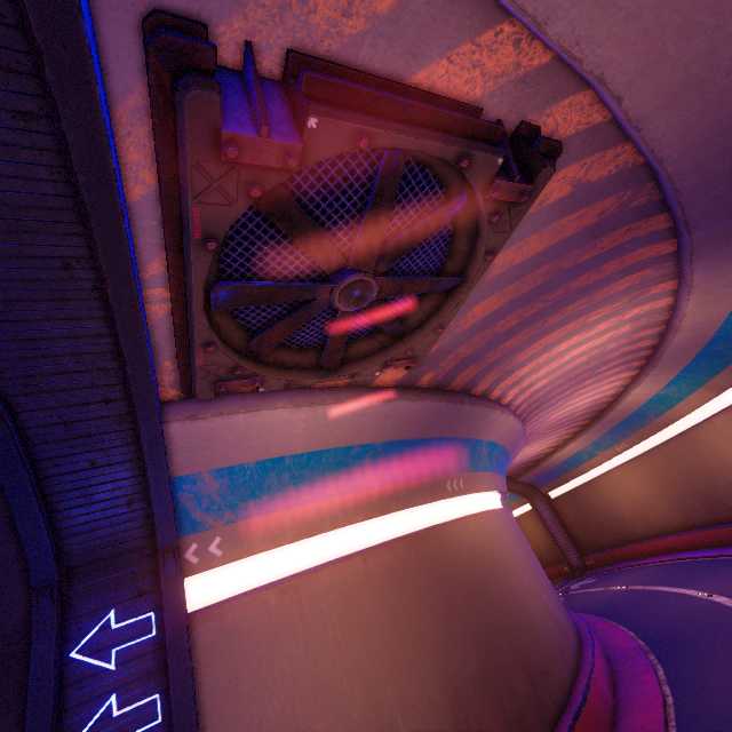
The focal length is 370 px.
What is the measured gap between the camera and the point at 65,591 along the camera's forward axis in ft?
24.2

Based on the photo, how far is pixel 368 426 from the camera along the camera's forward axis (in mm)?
11094

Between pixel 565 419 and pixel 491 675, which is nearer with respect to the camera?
pixel 491 675

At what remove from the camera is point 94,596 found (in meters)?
7.53

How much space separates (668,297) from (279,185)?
53.2 ft

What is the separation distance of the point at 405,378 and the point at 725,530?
3008 cm

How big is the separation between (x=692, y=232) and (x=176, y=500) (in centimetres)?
1453

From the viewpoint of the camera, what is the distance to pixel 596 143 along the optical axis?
6.73m

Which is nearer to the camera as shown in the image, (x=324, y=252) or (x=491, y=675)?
(x=324, y=252)

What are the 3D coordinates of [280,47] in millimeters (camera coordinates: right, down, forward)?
(-968, -3617, 4156)

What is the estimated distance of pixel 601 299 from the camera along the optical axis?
13102 millimetres

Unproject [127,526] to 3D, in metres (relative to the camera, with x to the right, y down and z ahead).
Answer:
(-5.17, 3.49, 7.94)

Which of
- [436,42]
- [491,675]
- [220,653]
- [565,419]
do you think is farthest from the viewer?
[565,419]

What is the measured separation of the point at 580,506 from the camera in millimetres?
40062

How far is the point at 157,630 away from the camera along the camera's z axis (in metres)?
7.56

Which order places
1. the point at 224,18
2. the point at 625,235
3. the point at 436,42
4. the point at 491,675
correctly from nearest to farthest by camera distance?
the point at 224,18 < the point at 436,42 < the point at 625,235 < the point at 491,675

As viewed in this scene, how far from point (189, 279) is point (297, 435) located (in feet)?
18.4

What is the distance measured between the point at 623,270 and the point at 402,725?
14.1 m

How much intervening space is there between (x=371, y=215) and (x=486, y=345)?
27.8ft

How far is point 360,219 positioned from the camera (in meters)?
5.94

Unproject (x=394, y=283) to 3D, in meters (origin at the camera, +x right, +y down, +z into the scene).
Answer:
(0.53, -1.57, 6.93)

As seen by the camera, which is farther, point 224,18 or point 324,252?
point 324,252

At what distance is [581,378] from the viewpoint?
2111 cm
